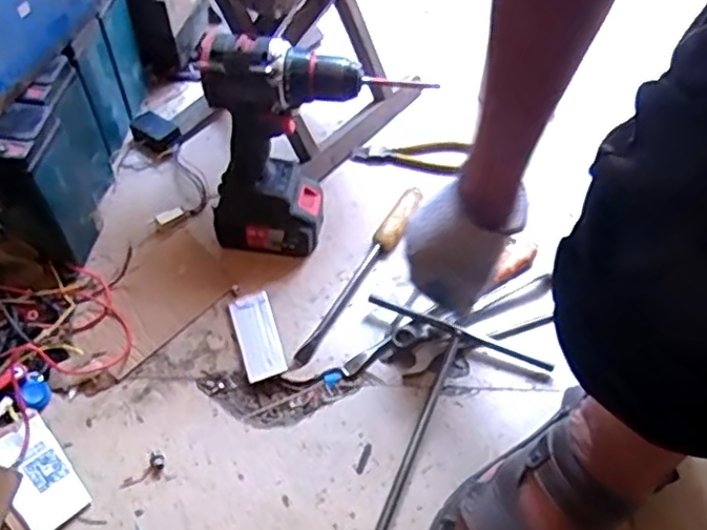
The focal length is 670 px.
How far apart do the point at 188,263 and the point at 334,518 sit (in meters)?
0.320

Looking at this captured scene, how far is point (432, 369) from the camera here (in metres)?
0.667

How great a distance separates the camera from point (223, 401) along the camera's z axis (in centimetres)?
64.9

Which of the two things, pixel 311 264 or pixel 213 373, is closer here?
pixel 213 373

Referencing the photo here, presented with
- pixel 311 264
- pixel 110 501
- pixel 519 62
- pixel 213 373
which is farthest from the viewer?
pixel 311 264

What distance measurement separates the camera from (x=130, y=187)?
0.817m

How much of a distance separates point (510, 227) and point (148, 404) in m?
0.377

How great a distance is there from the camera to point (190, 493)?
595 mm

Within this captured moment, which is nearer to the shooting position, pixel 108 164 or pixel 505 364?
pixel 505 364

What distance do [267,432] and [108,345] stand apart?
0.189 m

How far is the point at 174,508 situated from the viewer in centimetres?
58.7

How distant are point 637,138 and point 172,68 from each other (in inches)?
30.28

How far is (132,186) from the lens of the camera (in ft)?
2.685

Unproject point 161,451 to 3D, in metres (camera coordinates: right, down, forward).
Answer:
(-0.177, 0.172, 0.614)

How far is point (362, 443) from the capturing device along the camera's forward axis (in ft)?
2.044

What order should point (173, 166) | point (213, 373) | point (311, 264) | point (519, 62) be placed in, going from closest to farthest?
point (519, 62), point (213, 373), point (311, 264), point (173, 166)

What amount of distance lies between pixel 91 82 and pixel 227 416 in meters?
0.431

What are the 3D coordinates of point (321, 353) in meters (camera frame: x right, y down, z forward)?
(-0.032, 0.091, 0.681)

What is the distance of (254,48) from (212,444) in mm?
357

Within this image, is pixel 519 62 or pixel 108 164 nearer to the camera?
pixel 519 62

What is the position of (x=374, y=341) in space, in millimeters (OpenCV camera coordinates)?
(22, 79, 685)

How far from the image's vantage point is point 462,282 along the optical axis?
594 mm

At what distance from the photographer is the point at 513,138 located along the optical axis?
0.531 metres
